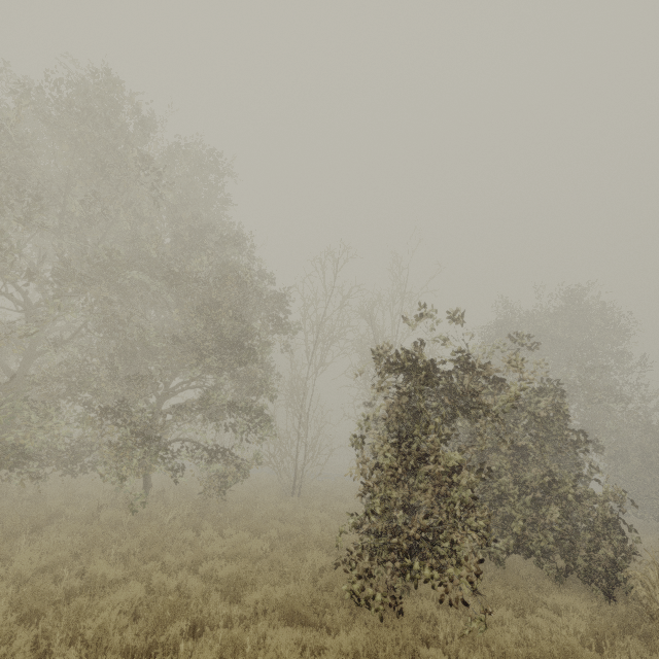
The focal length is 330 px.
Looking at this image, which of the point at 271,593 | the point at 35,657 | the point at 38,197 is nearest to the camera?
the point at 35,657

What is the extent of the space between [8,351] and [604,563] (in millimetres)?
22005

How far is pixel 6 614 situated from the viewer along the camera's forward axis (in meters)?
4.77

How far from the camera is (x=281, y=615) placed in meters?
5.65

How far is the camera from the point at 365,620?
6.15 metres

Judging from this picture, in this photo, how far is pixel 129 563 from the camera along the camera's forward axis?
6961 mm

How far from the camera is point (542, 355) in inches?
873

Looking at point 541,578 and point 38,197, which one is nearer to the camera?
point 541,578

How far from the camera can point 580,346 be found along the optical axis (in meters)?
19.6

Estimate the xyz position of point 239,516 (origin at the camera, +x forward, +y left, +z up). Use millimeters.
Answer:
(11625, 3179, -6594)

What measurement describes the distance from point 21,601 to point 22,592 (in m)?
0.24

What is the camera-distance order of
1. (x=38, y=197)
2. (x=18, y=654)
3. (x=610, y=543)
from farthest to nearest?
(x=38, y=197), (x=610, y=543), (x=18, y=654)

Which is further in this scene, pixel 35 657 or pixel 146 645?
pixel 146 645

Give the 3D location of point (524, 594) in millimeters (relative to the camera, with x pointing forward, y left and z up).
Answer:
(6742, -3993, -5425)

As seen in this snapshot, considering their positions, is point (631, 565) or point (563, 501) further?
point (631, 565)

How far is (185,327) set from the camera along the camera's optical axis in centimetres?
1266

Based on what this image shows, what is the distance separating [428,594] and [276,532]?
5432 millimetres

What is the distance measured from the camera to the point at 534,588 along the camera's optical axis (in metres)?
8.04

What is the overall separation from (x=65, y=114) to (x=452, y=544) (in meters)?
15.7

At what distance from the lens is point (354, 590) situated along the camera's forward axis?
529 cm

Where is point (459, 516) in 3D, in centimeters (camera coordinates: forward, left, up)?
(559, -221, -317)

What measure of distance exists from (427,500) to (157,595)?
522 centimetres

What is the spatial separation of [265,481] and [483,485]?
15.8 metres
